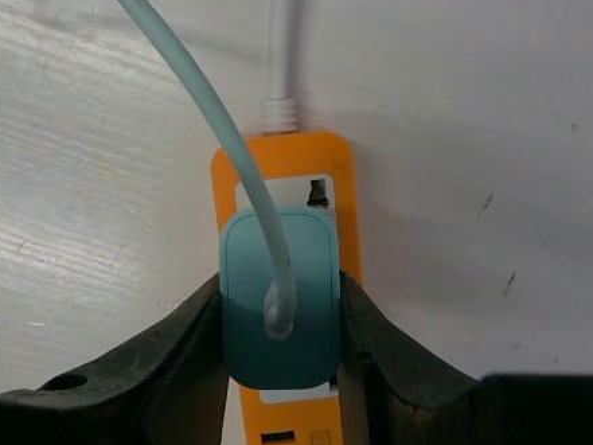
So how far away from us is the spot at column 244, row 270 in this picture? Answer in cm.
About 12.5 cm
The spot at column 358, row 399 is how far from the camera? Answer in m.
About 0.083 m
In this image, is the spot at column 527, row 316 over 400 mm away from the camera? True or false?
False
